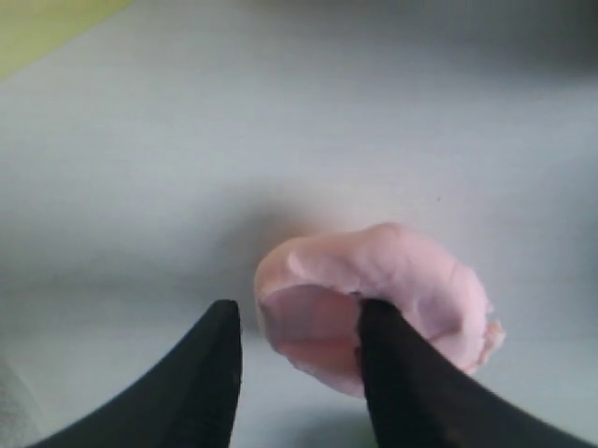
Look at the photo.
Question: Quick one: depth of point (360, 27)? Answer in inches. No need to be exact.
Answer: Around 5 in.

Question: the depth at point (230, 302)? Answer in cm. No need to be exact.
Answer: 11 cm or so.

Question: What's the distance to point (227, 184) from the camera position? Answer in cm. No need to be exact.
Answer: Estimated at 13 cm.

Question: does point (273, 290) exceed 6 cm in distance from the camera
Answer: Yes.

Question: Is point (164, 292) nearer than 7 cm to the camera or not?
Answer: No.

